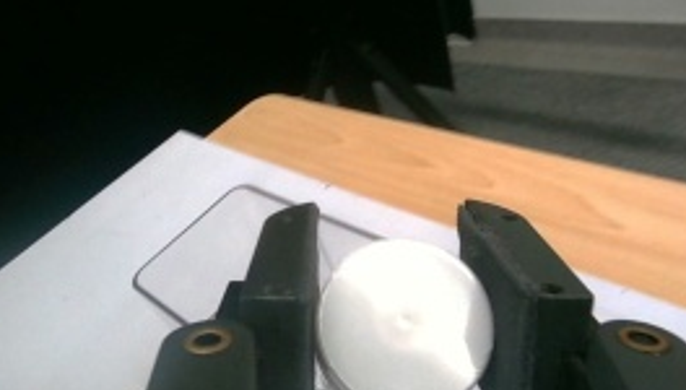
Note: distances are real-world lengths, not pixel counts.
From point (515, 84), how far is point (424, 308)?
168.3 centimetres

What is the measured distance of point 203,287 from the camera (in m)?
0.349

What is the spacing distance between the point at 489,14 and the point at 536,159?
62.82 inches

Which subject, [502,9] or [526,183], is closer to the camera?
[526,183]

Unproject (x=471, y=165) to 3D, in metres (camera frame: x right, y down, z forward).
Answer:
(0.089, -0.020, 0.392)

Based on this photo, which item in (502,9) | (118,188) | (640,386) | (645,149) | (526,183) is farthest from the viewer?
(502,9)

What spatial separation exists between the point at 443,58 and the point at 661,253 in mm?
1162

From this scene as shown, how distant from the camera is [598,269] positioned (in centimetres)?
29.4

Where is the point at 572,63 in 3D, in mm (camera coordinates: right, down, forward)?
(667, -379, 1653)

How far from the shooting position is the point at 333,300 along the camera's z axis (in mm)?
84

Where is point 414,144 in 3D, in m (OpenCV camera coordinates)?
(0.054, -0.038, 0.432)

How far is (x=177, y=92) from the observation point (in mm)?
979

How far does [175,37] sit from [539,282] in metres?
0.969

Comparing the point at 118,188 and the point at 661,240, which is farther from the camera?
the point at 118,188

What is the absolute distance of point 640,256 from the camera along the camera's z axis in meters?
0.293

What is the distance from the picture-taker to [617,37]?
5.191 ft

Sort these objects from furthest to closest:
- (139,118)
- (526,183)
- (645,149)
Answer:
(645,149) → (139,118) → (526,183)

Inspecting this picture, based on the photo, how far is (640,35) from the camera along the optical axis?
1.535 metres

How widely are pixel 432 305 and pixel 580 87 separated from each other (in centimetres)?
163.6

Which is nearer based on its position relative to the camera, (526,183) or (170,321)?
(170,321)

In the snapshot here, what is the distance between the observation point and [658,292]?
0.895 feet

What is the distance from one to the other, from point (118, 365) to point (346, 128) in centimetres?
25.5

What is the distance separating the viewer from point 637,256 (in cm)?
29.3
